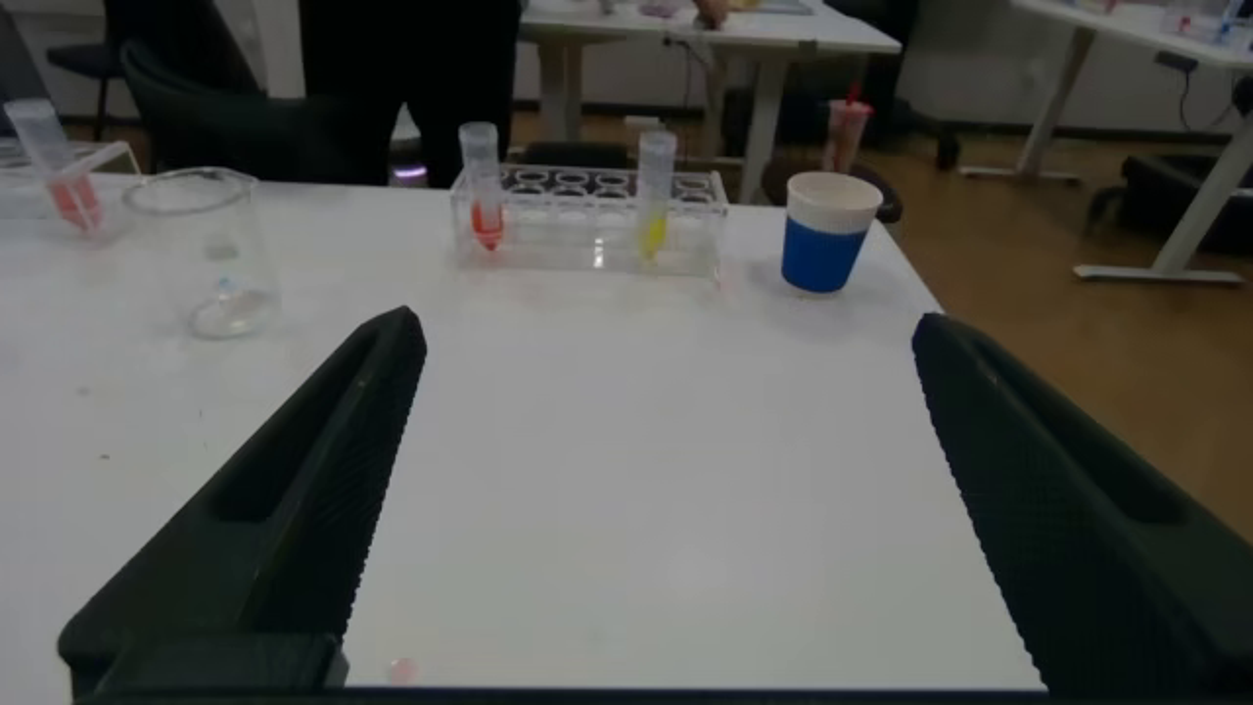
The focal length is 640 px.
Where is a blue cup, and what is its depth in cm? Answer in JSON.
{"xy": [833, 198], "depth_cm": 56.0}
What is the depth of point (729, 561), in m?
0.348
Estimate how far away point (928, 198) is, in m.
2.603
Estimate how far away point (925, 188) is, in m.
2.677
